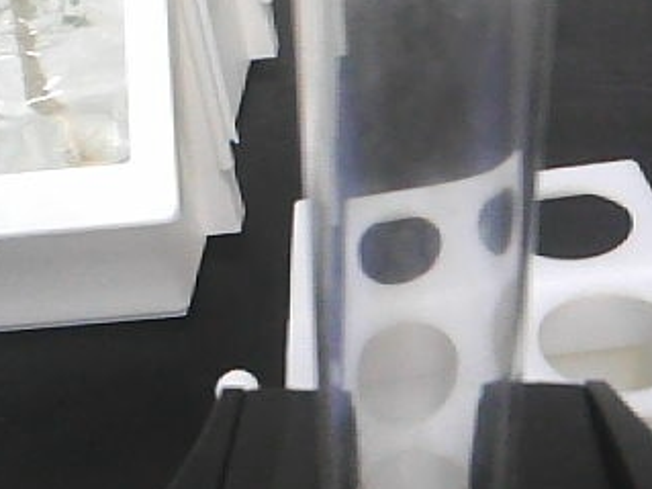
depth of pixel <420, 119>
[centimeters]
8.4 cm

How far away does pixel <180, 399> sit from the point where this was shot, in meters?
0.297 m

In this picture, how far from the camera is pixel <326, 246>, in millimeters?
90 mm

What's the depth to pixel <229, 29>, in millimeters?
398 mm

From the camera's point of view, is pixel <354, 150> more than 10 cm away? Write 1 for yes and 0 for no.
0

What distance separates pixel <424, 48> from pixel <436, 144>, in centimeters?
0.8 cm

